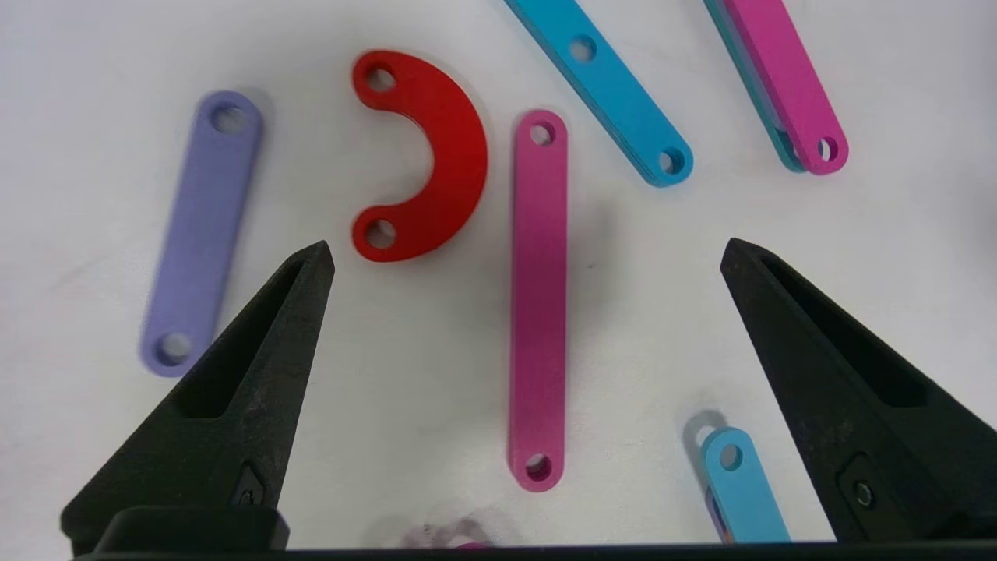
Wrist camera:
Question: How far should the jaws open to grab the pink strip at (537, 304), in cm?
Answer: about 2 centimetres

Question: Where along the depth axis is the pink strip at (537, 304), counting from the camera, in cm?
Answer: about 17 centimetres

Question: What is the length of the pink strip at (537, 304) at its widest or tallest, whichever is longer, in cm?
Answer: about 13 centimetres

